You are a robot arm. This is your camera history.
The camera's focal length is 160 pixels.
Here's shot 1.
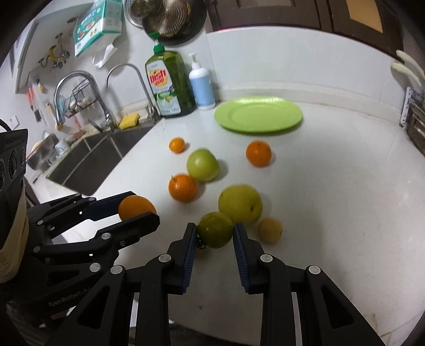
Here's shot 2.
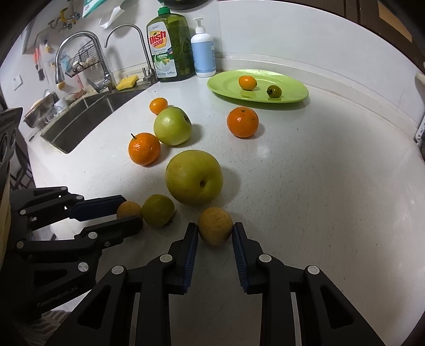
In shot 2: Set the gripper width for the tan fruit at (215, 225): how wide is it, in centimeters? 2.8
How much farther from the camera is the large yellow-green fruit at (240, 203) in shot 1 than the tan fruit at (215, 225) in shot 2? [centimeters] 5.4
